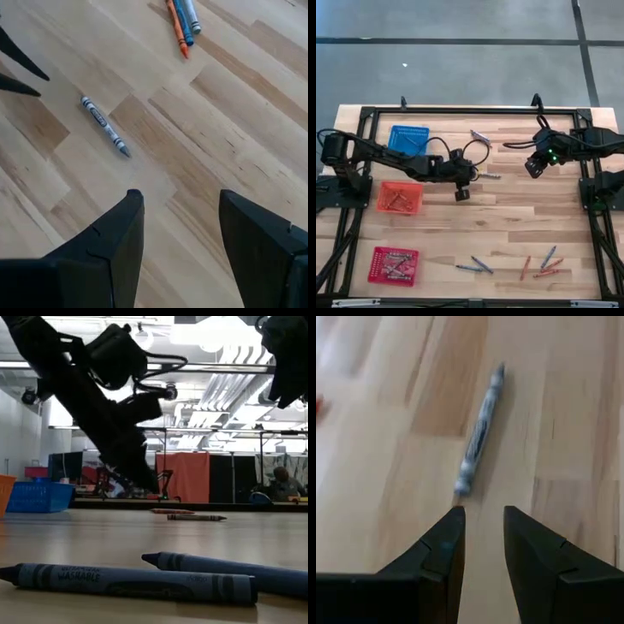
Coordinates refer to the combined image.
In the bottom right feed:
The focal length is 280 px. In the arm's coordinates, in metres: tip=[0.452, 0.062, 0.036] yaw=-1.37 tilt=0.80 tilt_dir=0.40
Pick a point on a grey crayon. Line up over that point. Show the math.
Grey crayon: at (478, 433)
Spot straight below the gripper: (498, 540)
Gap right in the picture ≈ -0.008 m
Gap up in the picture ≈ 0.063 m
Picture right, in the arm's axes = (cos(yaw), sin(yaw)) = (cos(-1.37), sin(-1.37)) = (0.199, -0.980)
Picture up, in the arm's axes = (-sin(yaw), cos(yaw)) = (0.980, 0.199)
Move = gap right × picture right + gap up × picture up = -0.008 × (0.199, -0.980) + 0.063 × (0.980, 0.199) = (0.060, 0.020) m
New position = tip + move = (0.452, 0.062) + (0.060, 0.020) = (0.512, 0.082) m
Distance to move = √(0.060² + 0.020²) = 0.063 m
Lined up to begin with (within 0.02 m)? 0.063 ≥ 0.02, so no
